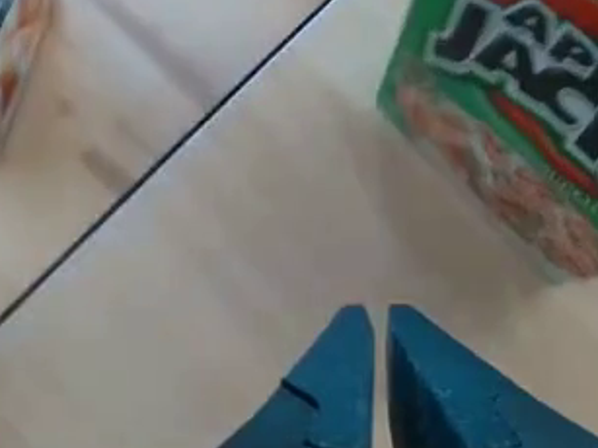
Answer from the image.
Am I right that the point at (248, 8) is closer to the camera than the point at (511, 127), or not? No.
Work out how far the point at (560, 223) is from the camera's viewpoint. 15.0 centimeters.
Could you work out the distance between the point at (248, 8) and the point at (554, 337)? 15.6 centimeters.
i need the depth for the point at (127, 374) 17.2 centimeters.
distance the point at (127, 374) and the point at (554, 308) 11.9 centimeters.
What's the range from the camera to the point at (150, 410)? 17.0 centimeters.
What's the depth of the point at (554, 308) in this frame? 17.4 centimeters.
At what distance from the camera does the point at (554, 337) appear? 17.3 centimeters.
